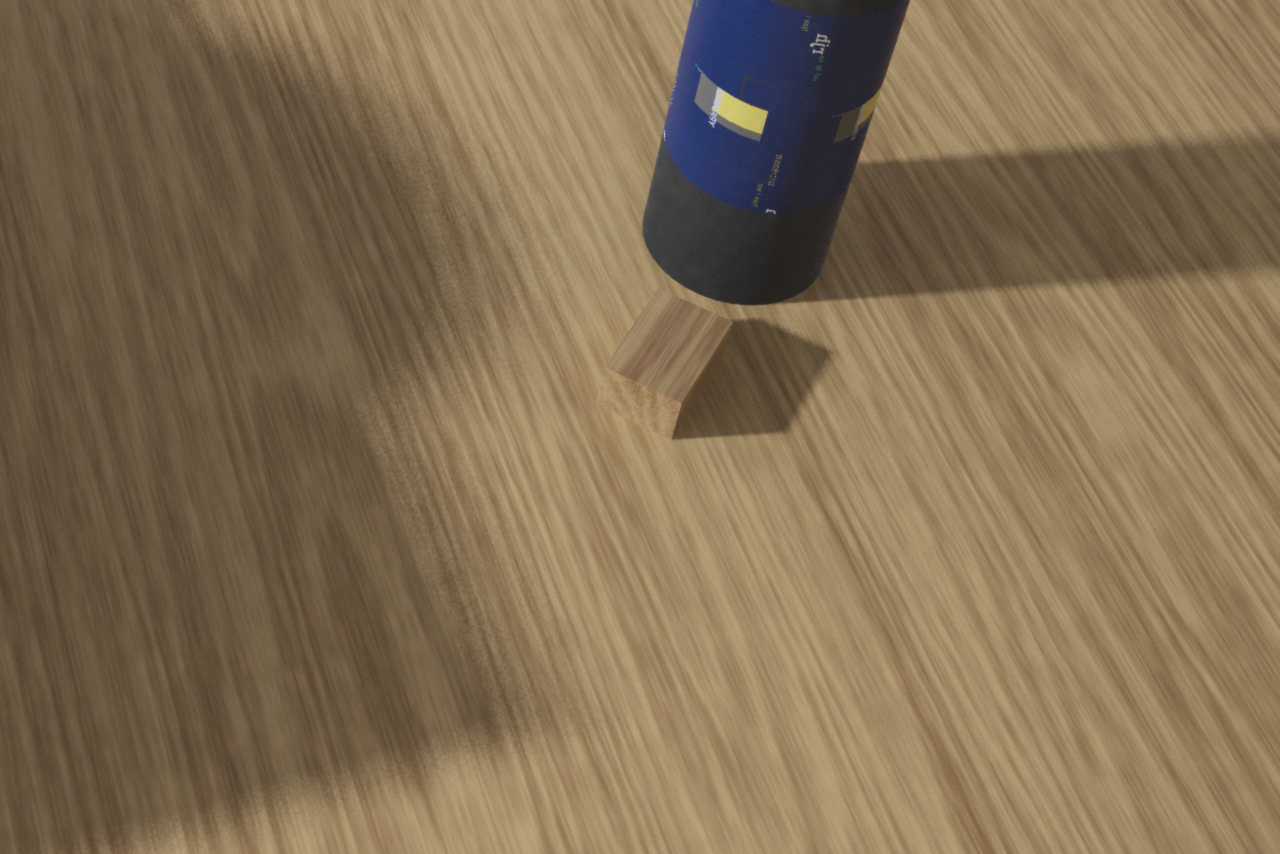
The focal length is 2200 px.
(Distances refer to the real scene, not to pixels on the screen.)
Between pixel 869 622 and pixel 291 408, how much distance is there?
0.175 m

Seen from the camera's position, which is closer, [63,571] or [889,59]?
[63,571]

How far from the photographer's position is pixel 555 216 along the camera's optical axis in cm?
69.7

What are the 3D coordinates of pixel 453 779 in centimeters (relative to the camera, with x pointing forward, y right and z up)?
(55.7, -4.7, -8.9)

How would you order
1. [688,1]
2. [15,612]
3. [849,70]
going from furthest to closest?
[688,1] → [849,70] → [15,612]

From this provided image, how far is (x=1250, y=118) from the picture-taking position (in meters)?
0.790

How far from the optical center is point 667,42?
2.503 ft

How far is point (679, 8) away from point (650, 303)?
0.164 meters

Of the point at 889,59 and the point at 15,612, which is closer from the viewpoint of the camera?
the point at 15,612

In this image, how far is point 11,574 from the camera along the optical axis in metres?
0.575

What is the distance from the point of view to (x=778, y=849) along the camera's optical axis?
22.04 inches

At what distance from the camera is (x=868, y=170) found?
0.737 metres

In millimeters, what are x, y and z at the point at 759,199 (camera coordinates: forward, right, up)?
(651, 35, 67)

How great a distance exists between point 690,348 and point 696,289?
0.140 feet

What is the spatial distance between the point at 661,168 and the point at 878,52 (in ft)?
0.279

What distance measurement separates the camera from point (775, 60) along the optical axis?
2.010 feet

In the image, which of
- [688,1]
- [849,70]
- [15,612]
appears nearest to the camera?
[15,612]

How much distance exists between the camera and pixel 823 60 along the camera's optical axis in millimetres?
611

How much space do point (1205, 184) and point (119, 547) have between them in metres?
0.396

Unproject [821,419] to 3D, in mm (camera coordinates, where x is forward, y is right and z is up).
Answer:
(659, 55, 2)

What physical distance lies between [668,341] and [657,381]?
0.017 m

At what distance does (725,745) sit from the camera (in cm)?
57.8
